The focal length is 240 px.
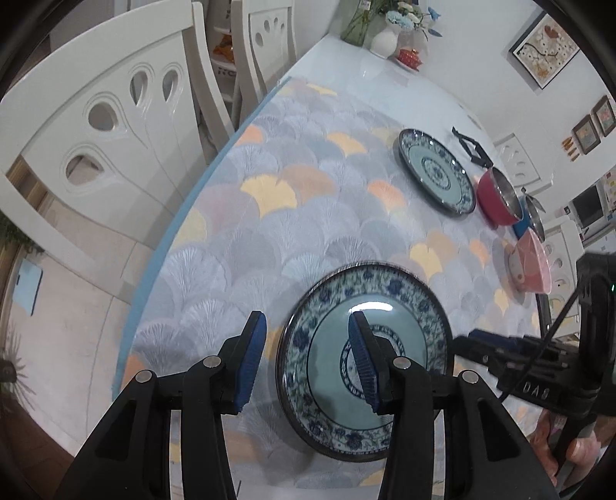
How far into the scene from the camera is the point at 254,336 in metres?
0.099

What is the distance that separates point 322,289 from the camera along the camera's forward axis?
17.3 centimetres

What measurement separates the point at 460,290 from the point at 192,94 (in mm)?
505

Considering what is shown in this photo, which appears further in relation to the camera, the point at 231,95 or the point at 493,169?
the point at 231,95

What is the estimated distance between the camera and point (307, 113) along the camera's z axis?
28.6 centimetres

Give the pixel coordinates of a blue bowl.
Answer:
(529,223)

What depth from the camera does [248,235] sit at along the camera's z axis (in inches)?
7.71

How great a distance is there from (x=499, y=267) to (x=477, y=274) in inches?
3.59

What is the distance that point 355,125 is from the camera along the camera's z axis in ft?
1.019

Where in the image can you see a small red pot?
(410, 58)

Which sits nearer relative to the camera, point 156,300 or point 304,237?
point 156,300

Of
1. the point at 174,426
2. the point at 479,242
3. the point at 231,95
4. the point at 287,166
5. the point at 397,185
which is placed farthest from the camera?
the point at 231,95

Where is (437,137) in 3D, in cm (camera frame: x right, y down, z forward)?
(29.6, -26.8, 42.2)

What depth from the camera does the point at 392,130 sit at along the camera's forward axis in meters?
0.340

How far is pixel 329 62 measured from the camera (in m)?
0.435

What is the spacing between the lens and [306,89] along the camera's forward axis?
1.034 feet

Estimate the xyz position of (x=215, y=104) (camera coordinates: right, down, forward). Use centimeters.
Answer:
(-15.5, -26.4, 32.5)

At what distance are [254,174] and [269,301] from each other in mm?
124

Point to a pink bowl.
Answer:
[529,264]

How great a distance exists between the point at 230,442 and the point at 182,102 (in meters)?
0.412

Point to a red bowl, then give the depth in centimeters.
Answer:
[499, 198], 29.6 centimeters
